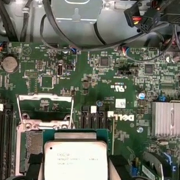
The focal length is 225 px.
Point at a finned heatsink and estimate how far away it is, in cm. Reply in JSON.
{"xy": [171, 119], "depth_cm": 28.2}
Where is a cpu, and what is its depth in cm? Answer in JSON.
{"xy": [75, 169], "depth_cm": 14.0}
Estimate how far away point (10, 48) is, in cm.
29.6
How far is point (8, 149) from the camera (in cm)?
28.7
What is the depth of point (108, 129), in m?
0.287
